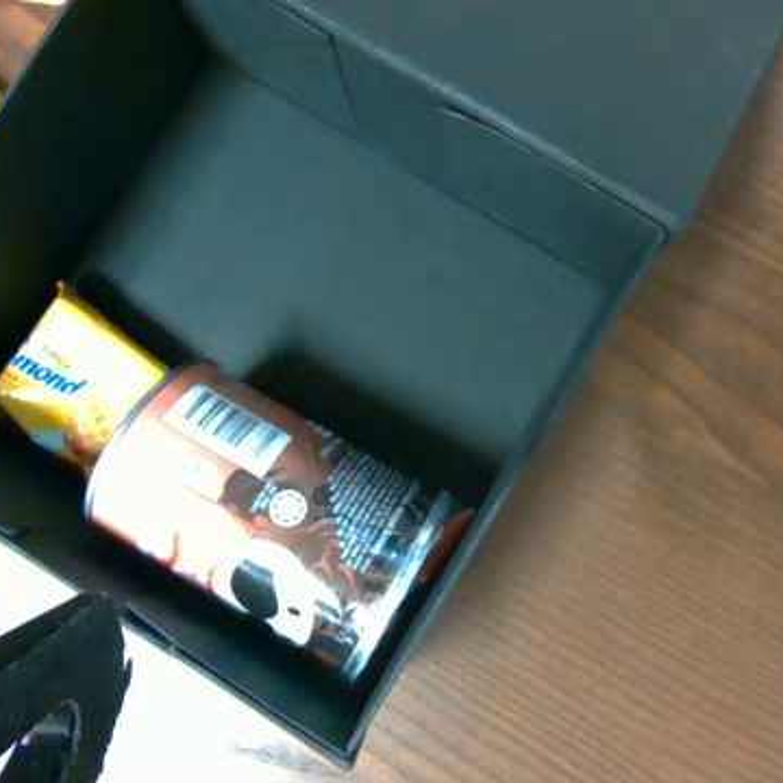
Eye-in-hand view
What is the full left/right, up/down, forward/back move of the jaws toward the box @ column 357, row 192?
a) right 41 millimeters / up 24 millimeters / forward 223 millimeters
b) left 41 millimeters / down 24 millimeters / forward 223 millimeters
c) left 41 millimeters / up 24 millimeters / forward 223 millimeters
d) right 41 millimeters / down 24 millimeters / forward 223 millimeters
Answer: c)
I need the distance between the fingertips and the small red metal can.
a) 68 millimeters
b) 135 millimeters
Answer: b)
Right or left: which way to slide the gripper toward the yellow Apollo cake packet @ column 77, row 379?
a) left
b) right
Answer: a)
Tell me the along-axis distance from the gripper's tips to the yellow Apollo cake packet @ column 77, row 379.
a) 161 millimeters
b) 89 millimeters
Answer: a)
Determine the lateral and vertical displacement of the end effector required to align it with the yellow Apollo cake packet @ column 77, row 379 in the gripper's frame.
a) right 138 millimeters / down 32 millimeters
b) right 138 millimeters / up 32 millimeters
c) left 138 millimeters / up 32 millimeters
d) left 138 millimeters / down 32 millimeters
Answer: d)
